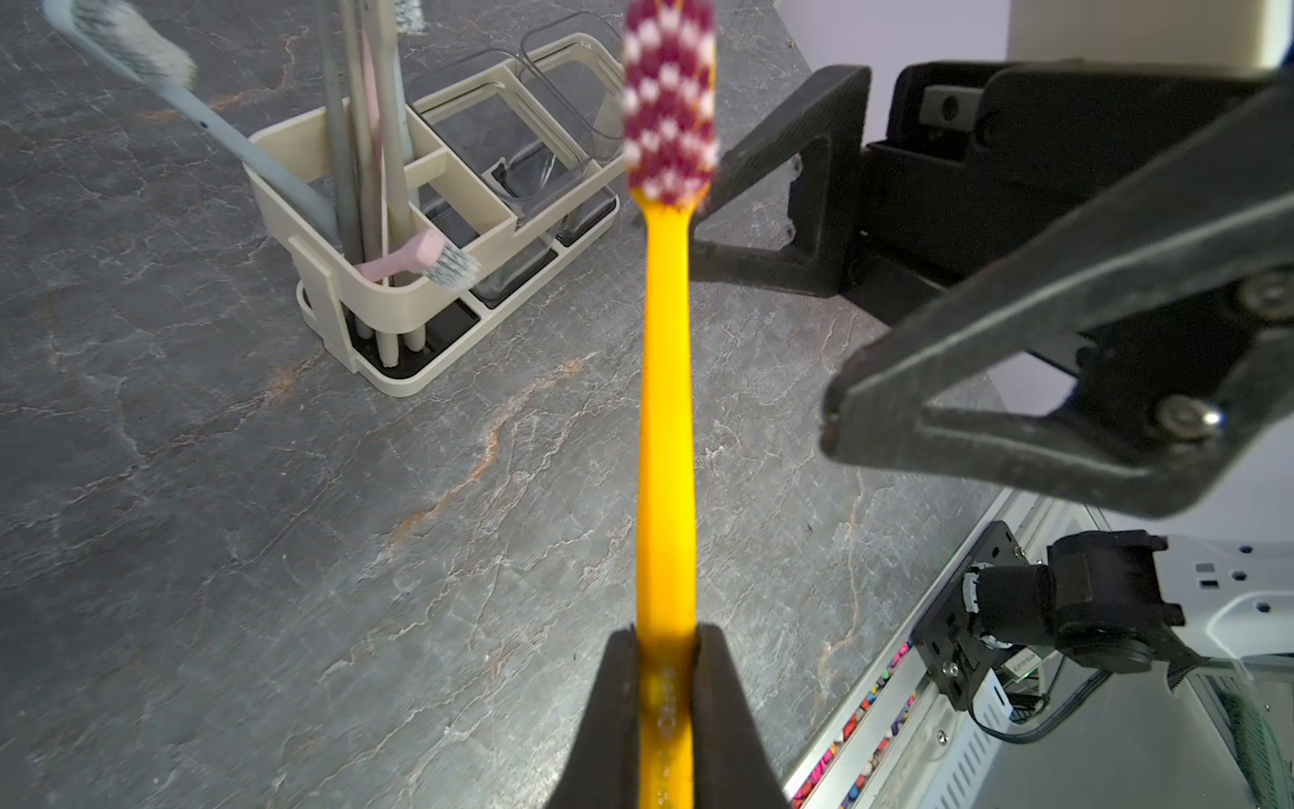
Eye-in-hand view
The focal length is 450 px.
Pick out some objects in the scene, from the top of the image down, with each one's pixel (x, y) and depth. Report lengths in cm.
1. gray toothbrush: [341, 151], 18.3 cm
2. pink toothbrush: [429, 253], 12.9 cm

